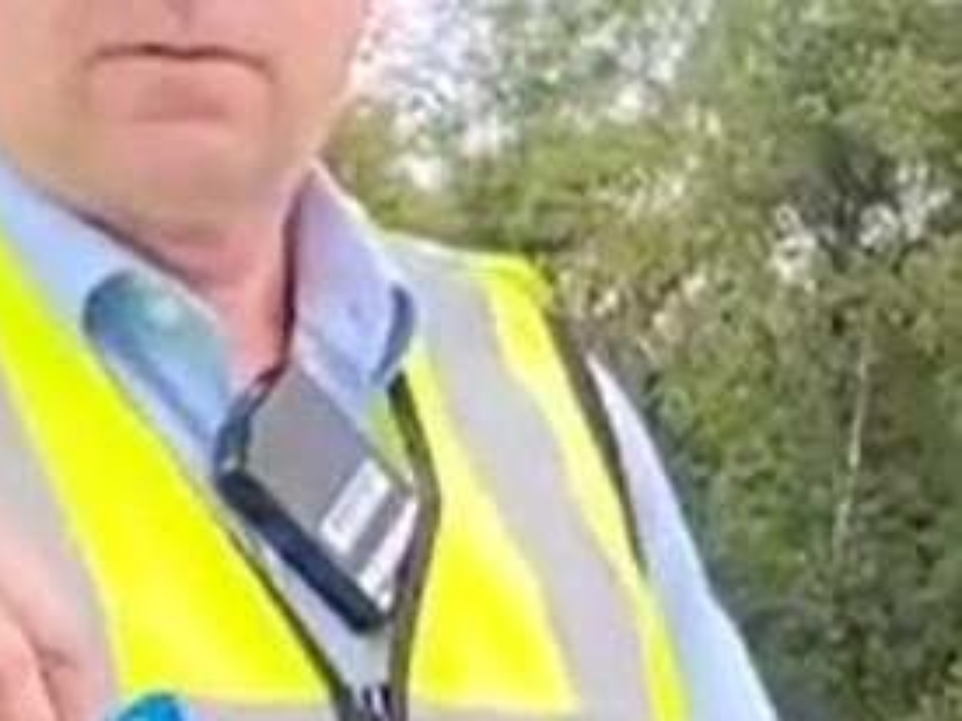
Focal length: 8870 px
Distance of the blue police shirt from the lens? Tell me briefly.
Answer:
About 284cm from the camera.
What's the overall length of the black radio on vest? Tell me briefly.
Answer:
8cm or so.
